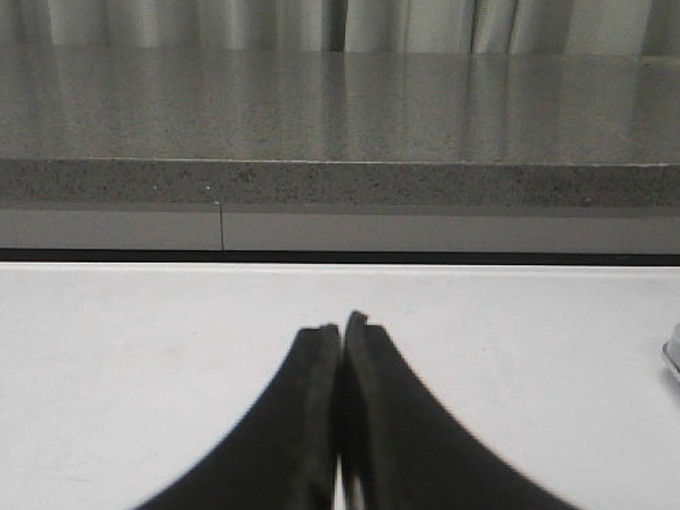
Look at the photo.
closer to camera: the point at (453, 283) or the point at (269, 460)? The nearer one is the point at (269, 460).
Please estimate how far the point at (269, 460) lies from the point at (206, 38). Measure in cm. About 113.8 centimeters.
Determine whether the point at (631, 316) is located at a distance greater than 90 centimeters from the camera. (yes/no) no
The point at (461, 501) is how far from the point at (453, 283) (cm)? It comes to 49.9 centimeters.
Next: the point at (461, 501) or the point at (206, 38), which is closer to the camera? Looks like the point at (461, 501).
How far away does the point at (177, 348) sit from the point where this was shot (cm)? It's roughly 47.0 centimeters from the lens.
